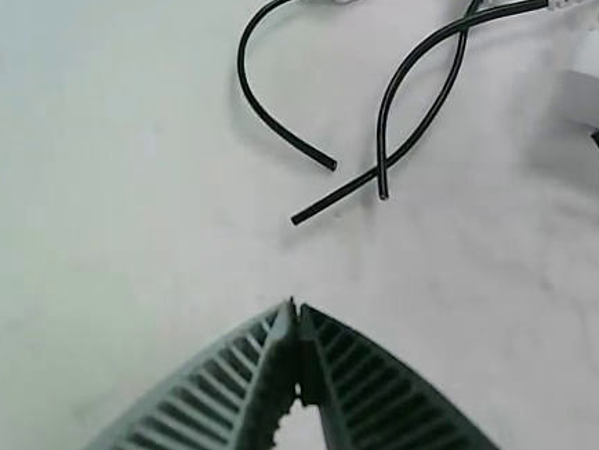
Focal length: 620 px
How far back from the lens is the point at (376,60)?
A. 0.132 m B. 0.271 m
B
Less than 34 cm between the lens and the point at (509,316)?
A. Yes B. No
A
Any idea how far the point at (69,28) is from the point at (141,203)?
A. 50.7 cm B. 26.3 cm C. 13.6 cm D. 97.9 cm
C
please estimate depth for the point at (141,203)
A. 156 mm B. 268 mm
B
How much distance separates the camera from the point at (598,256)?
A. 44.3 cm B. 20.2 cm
B
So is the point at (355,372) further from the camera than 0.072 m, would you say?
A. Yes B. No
A
